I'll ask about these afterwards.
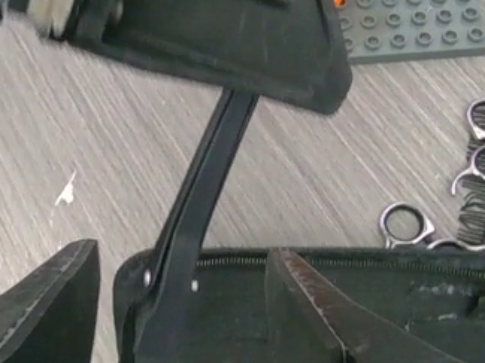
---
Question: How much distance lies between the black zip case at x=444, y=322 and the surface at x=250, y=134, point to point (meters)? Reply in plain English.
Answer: My estimate is 0.158 m.

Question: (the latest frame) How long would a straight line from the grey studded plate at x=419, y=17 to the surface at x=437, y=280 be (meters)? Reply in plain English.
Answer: Somewhere around 0.197 m.

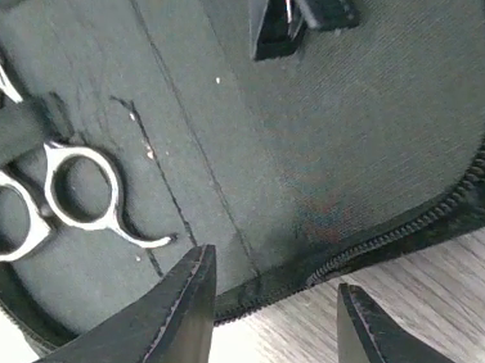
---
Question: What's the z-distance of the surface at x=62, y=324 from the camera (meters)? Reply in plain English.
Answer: About 0.187 m from the camera.

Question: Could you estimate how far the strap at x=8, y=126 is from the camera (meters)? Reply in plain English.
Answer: Roughly 0.185 m from the viewpoint.

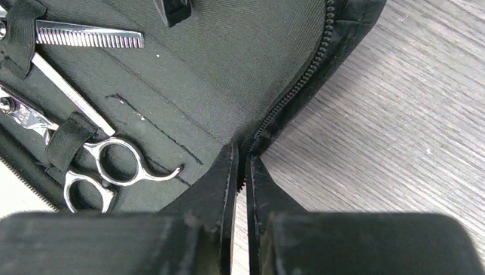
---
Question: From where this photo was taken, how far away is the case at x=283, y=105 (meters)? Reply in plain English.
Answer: Looks like 0.130 m.

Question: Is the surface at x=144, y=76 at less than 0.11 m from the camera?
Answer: No

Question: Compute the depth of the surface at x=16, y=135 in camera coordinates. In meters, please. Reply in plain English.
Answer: I'd estimate 0.183 m.

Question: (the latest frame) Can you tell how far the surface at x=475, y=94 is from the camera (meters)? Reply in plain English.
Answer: It's about 0.118 m away.

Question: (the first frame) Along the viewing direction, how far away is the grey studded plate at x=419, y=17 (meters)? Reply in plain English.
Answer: About 0.419 m from the camera.

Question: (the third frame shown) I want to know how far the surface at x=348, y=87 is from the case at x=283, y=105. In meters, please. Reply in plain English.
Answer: Around 0.028 m, point to point.

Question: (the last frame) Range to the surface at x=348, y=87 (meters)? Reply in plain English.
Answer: Roughly 0.131 m.

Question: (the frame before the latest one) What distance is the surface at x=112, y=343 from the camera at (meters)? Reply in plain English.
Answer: Around 0.092 m.

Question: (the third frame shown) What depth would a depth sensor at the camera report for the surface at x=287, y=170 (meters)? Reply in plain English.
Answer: Close to 0.151 m.

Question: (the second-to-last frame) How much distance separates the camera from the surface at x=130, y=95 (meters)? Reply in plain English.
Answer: The camera is 0.176 m from the surface at x=130, y=95.

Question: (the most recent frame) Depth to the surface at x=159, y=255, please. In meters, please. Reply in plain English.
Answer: Somewhere near 0.033 m.

